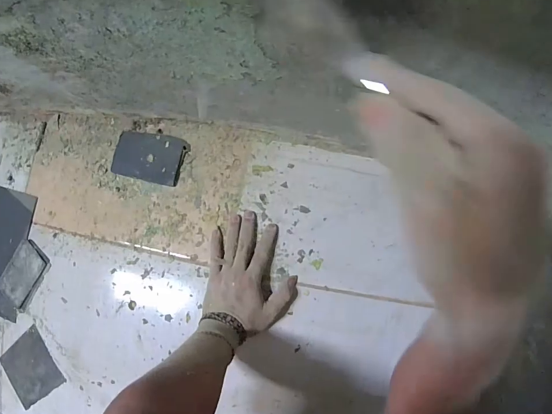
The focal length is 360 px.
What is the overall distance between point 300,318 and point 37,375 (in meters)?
0.469

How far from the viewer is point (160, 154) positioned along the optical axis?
0.505 metres

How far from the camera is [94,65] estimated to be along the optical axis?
36.1 cm

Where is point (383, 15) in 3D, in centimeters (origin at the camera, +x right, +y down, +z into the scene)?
(7.9, -13.7, 22.1)

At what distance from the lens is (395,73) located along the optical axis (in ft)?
0.475

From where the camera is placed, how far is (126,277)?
0.488 metres

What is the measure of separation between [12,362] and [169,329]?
351mm

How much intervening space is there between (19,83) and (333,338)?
0.606 m

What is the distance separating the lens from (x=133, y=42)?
1.016ft

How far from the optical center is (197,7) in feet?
0.822

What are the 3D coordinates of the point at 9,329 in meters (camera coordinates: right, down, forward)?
(-0.488, 0.221, 0.488)

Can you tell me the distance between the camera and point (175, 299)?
477 mm

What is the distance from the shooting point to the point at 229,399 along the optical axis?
44.4cm

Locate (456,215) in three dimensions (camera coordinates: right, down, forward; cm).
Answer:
(6.5, 0.2, 11.7)

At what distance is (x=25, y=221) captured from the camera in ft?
1.705

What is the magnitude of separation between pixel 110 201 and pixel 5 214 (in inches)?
9.92
